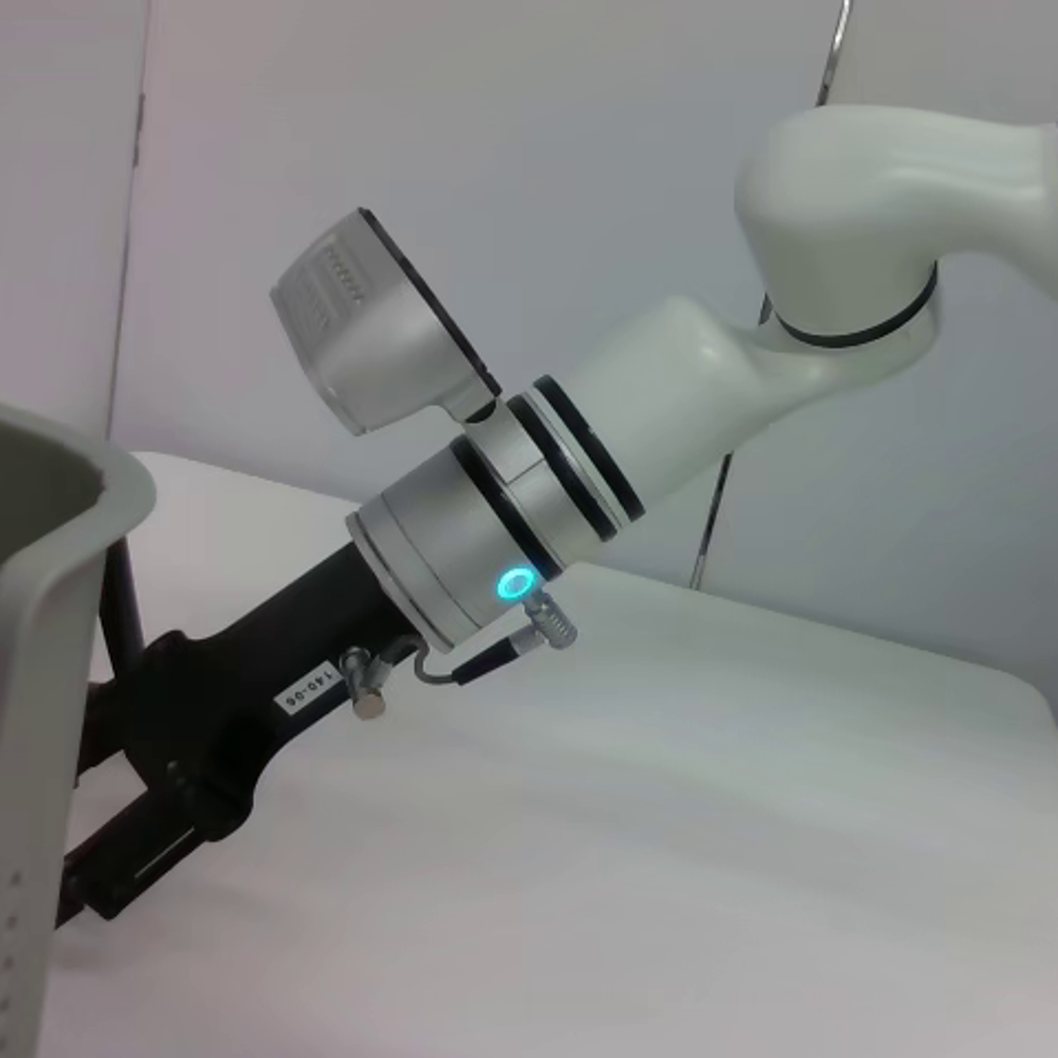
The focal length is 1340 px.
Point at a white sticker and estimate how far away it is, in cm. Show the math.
Pixel: (322, 677)
Opposite edges: (283, 706), (335, 668)
Apparent span = sqrt((335 - 283)^2 + (706 - 668)^2) = 64 px
Actual span: about 2.0 cm
Depth = focal length * actual span / apparent span = 1340 * 2.0 / 64 = 41.9 cm
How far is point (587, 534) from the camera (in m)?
0.422
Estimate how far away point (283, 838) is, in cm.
49.0
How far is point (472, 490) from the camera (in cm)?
41.3
